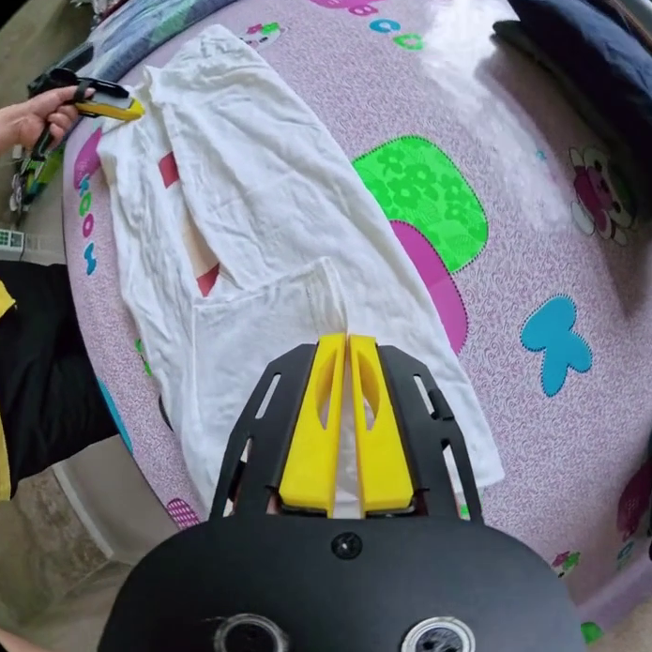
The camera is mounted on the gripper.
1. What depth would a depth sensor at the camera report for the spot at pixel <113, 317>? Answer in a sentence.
It's about 30.6 cm away.
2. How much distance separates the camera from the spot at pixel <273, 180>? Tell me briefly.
Looks like 25.0 cm.
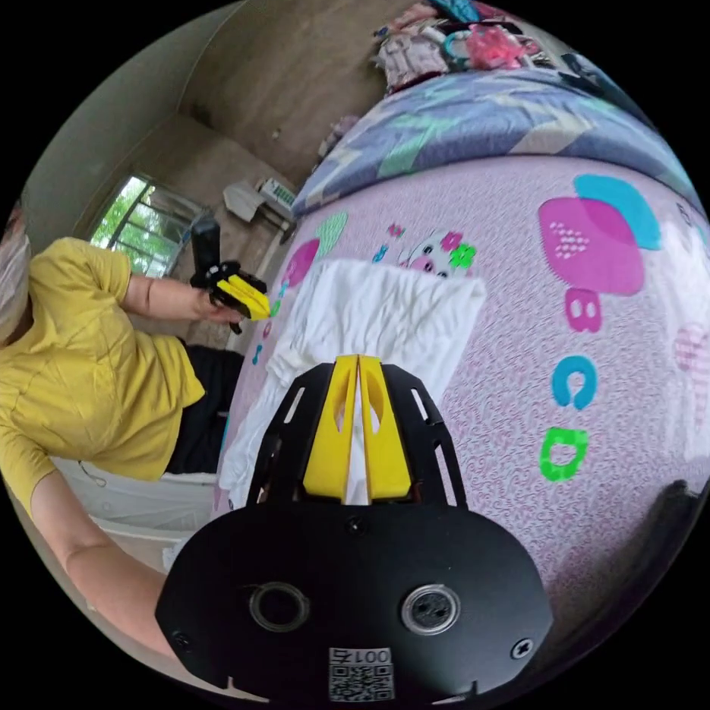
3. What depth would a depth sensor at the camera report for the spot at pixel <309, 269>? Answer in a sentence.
It's about 45.6 cm away.
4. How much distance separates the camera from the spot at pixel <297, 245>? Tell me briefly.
Looks like 55.7 cm.
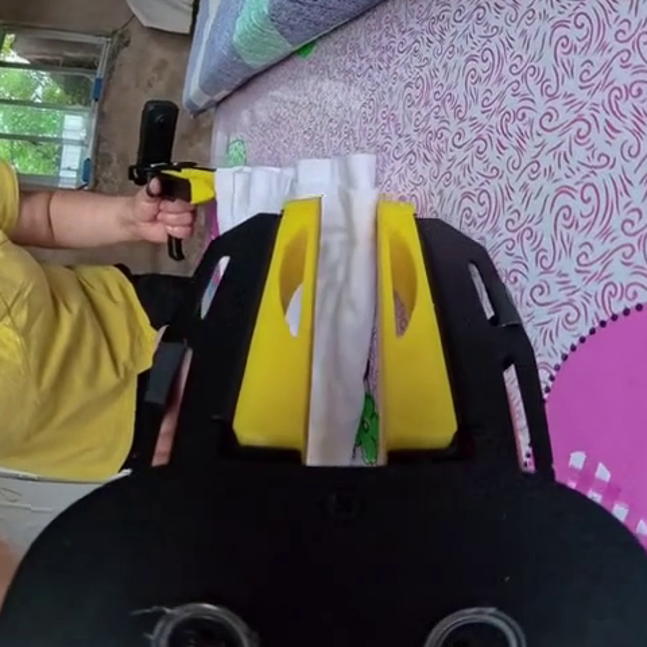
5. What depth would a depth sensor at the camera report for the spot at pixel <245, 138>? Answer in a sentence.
It's about 41.6 cm away.
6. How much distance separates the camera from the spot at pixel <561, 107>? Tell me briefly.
Looks like 10.4 cm.
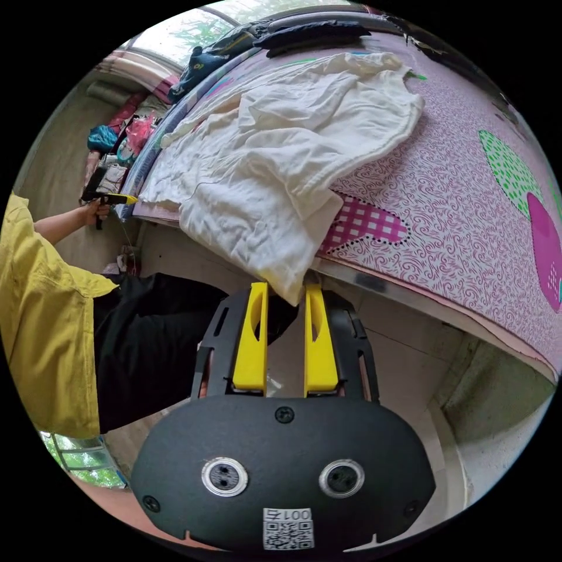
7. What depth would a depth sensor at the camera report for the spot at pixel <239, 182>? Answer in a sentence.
It's about 22.4 cm away.
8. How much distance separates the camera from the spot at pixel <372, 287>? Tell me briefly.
Looks like 15.7 cm.
